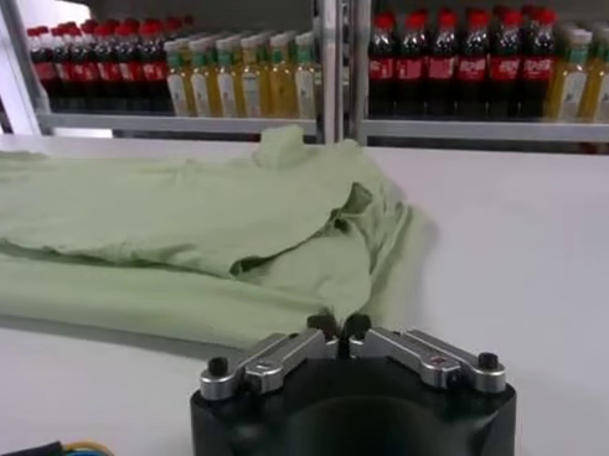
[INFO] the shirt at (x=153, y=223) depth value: 0.410 metres
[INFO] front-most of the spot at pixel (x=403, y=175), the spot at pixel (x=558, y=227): the spot at pixel (x=558, y=227)
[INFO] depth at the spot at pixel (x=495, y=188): 0.445 metres
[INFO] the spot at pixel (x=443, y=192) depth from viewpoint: 0.443 metres
